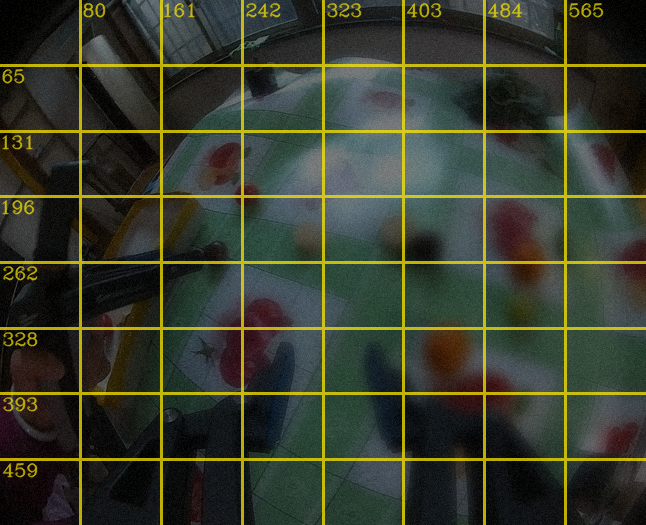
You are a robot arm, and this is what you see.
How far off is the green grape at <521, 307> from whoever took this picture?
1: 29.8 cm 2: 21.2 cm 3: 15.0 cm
3
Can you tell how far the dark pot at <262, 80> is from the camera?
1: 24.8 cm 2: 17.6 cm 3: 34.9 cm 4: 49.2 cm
3
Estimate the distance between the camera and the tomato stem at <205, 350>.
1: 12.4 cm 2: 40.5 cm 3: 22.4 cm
3
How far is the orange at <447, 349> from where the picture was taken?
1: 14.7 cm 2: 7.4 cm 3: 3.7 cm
1
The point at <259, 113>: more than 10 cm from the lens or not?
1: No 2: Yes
2
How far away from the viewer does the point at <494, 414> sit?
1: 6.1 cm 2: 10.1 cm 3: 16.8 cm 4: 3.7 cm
1
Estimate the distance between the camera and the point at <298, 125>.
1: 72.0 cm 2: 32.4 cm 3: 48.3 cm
2
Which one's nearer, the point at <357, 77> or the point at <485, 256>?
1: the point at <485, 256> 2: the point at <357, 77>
1
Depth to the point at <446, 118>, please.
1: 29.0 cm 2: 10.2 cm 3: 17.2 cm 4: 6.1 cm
1
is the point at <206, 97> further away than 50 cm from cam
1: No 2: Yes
2
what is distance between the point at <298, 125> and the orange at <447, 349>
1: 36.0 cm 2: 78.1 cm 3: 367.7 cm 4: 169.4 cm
1
